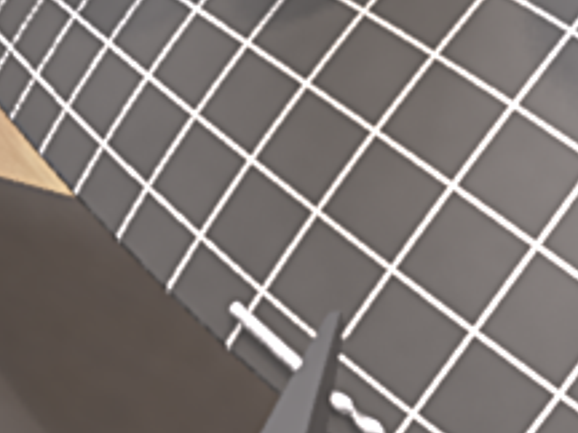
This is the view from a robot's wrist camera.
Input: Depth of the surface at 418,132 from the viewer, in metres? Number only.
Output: 0.166
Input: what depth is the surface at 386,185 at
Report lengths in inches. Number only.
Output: 6.6
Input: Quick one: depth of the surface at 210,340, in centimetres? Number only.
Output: 86.2
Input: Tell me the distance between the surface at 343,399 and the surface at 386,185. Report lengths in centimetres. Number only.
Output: 5.8
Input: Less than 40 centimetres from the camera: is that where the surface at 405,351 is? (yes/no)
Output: yes
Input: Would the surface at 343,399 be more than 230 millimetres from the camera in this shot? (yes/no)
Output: no
